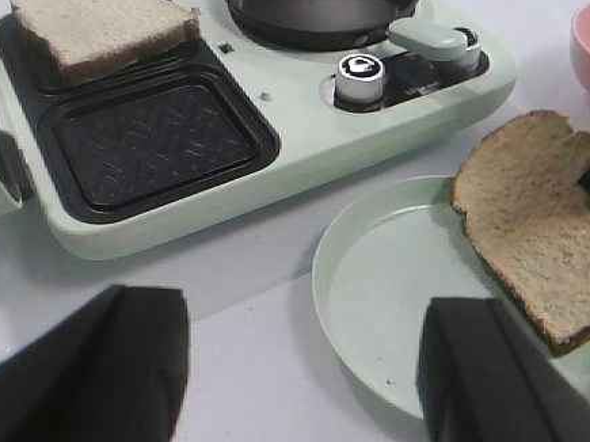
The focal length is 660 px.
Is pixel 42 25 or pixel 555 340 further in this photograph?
pixel 42 25

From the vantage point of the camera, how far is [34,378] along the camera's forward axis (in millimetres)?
84

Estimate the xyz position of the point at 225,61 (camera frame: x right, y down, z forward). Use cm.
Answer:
(-5.1, -11.8, 48.9)

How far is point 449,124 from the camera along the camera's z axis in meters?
0.475

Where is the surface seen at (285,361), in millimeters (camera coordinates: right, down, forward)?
(-5, 81, 389)

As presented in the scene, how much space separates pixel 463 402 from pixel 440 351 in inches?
0.56

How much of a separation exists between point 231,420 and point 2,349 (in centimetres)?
14.2

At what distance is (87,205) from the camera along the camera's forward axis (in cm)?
39.5

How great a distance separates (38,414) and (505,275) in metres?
0.360

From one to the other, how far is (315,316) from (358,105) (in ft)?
0.484

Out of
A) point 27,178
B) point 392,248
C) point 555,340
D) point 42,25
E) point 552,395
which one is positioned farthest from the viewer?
point 42,25

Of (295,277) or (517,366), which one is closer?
(517,366)

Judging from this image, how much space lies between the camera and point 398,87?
46.9 cm

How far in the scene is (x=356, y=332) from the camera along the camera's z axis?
0.395 m

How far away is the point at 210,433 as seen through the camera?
1.187 ft

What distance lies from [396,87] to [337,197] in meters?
0.089

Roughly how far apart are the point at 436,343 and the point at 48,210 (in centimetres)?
32.8

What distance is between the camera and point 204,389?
1.240 ft

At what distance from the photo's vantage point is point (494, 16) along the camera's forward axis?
0.645 m

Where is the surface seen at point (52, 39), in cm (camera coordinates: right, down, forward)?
(-17.4, -13.0, 47.8)

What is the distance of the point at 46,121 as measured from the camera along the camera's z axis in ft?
1.458

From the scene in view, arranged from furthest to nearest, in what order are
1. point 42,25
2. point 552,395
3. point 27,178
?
point 42,25, point 27,178, point 552,395

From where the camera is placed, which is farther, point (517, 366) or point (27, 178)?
point (27, 178)
